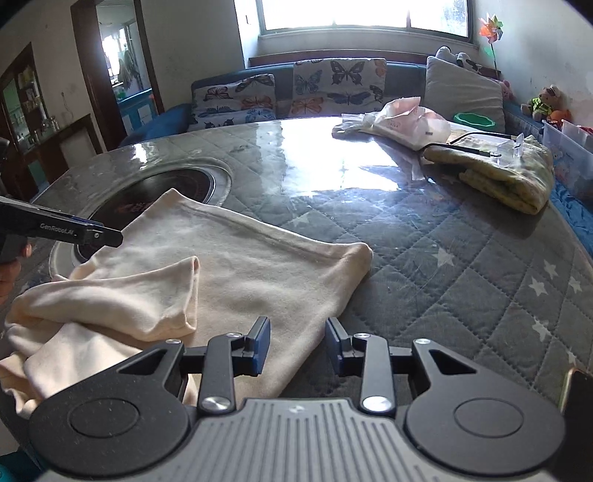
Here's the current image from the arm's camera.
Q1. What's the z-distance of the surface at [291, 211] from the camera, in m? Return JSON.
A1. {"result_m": 0.294}

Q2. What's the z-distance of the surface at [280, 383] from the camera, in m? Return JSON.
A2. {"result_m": 0.140}

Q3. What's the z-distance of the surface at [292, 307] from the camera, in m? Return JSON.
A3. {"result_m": 0.194}

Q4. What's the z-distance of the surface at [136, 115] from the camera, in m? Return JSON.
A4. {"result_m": 2.749}

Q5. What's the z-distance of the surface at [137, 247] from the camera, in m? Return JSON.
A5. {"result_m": 0.278}

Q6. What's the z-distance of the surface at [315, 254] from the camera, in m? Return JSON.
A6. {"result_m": 0.227}

